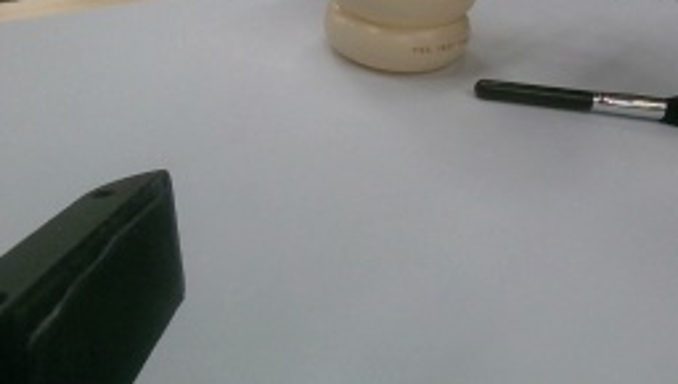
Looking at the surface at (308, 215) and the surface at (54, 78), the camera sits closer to the surface at (308, 215).
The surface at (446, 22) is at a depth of 35.7 cm.
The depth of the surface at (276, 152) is 30.0 cm.
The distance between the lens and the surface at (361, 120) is 32.8 cm.
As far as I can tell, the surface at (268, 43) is 40.2 cm from the camera.
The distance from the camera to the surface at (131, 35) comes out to 40.1 cm.
